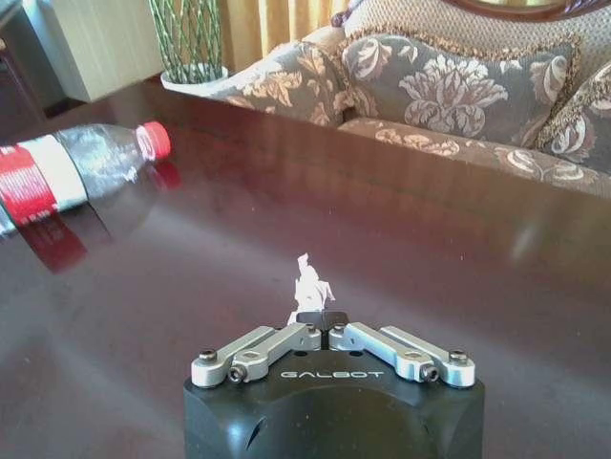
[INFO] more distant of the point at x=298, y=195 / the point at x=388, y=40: the point at x=388, y=40
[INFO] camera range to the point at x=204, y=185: 352 millimeters
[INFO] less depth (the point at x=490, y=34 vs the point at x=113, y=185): the point at x=113, y=185
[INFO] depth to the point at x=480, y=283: 257 millimeters
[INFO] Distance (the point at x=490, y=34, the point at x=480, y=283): 1249 millimeters
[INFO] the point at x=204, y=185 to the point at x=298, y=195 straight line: 91 millimeters
